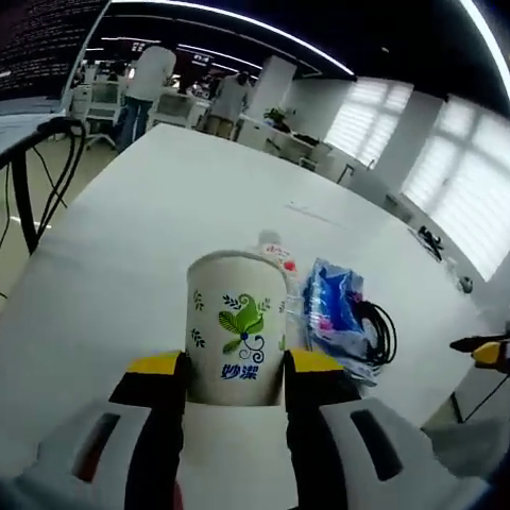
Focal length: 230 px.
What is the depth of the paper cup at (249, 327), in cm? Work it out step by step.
Physical size ≈ 5.2 cm
Edge pixels: (187, 326), (285, 329)
Apparent size = sqrt((285 - 187)^2 + (329 - 326)^2) = 98 px
Distance = focal length * physical size / apparent size = 230 * 5.2 / 98 = 12.2 cm
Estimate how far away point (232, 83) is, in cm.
217.8
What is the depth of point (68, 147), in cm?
207.5
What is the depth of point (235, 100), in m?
2.350
